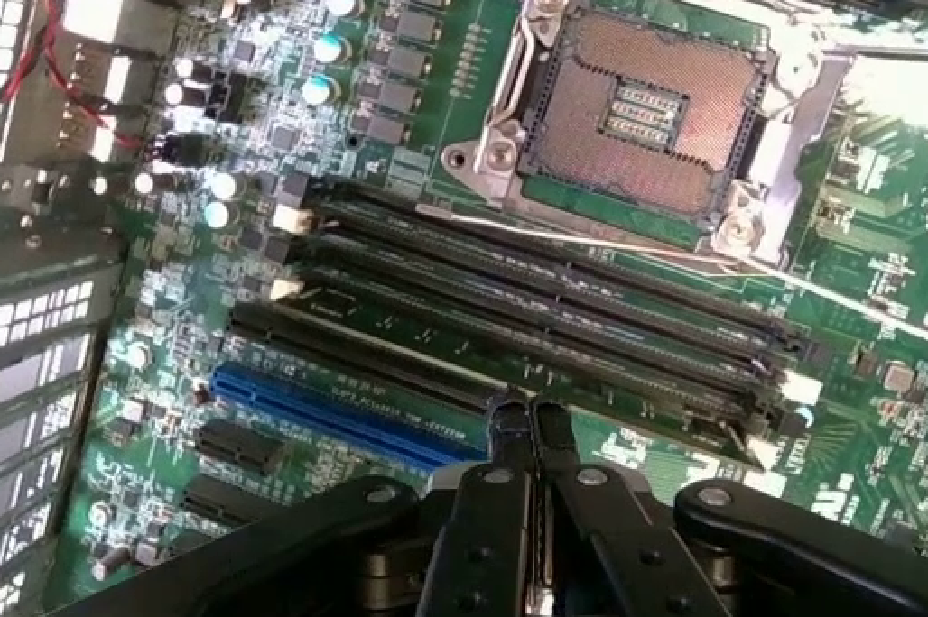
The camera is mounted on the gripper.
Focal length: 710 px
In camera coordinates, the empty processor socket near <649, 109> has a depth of 20.0cm.
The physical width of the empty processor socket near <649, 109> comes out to 5.9cm.
